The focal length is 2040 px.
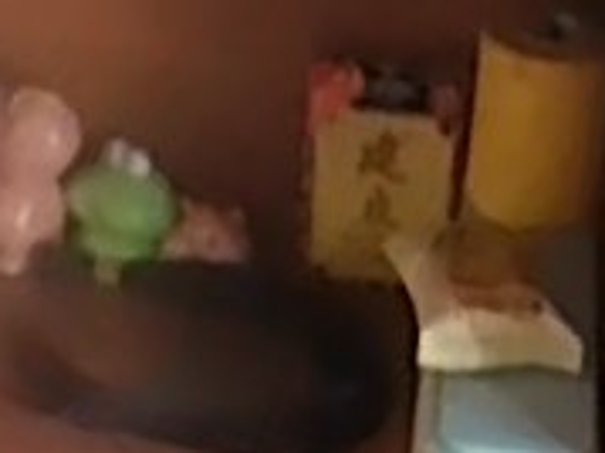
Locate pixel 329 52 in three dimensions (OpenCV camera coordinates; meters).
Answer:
(0.010, -0.064, 0.759)

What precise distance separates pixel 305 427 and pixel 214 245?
116 mm

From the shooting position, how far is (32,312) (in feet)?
2.436

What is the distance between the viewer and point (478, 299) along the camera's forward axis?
637mm

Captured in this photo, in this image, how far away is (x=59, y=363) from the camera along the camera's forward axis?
0.713 metres

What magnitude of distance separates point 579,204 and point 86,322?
183mm

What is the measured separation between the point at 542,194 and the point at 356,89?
87mm

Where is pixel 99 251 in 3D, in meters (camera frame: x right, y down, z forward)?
(-0.078, 0.010, 0.787)

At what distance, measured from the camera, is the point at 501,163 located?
0.721 meters

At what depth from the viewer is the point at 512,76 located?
0.704m

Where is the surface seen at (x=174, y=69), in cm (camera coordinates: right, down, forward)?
(-4.9, -6.0, 78.4)

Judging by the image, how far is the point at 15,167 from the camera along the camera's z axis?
2.502 feet

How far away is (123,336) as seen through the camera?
734 millimetres

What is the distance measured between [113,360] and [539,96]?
0.573ft

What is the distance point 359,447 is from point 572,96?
0.141m

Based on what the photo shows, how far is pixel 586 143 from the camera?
70.8cm

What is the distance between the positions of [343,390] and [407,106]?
0.380ft

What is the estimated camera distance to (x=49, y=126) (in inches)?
29.78
